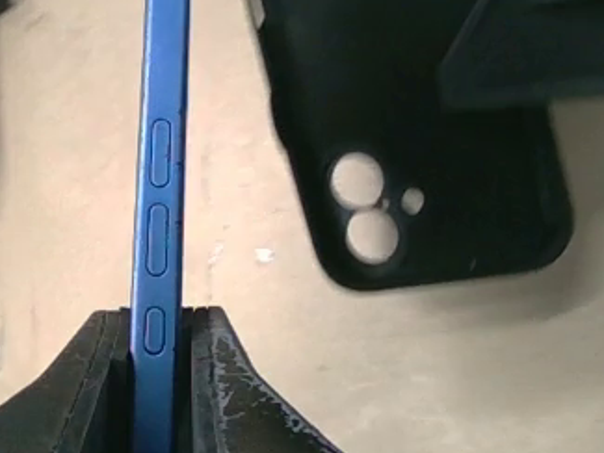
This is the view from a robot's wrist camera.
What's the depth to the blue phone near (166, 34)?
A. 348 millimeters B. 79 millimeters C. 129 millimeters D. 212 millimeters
C.
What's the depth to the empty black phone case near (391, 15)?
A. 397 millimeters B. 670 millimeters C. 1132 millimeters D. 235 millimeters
D.
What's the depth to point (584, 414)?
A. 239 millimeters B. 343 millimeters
A.
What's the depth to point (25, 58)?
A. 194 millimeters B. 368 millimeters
B.
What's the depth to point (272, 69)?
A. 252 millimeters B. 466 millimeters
A.
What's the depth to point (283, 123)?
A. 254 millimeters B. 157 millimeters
A.
